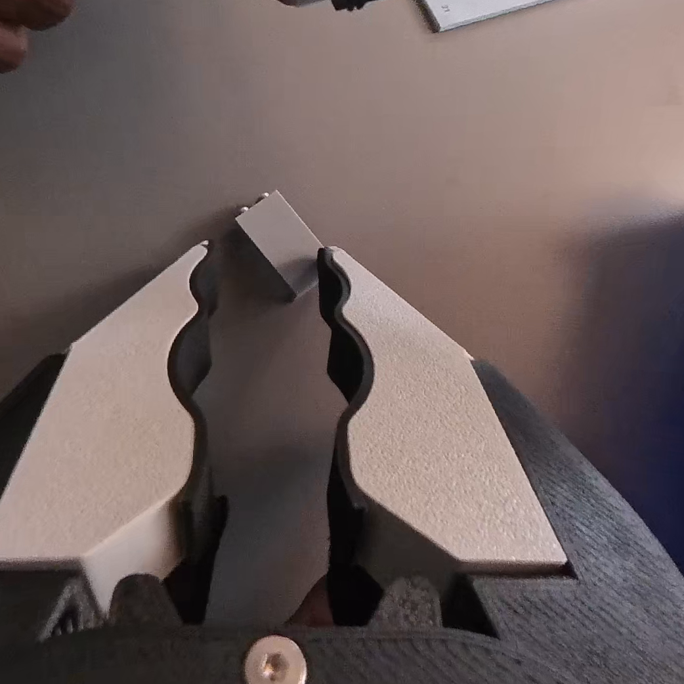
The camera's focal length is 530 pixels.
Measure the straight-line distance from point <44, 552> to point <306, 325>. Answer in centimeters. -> Approximately 10.3 centimeters.
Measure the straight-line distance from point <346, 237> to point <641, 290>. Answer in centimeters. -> Approximately 10.4 centimeters.
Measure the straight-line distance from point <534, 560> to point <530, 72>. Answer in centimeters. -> Approximately 18.6 centimeters.
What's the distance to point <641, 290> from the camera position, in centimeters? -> Approximately 19.4 centimeters.
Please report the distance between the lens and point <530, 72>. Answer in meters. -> Approximately 0.199 meters.
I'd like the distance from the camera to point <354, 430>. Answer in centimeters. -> Approximately 8.4 centimeters.
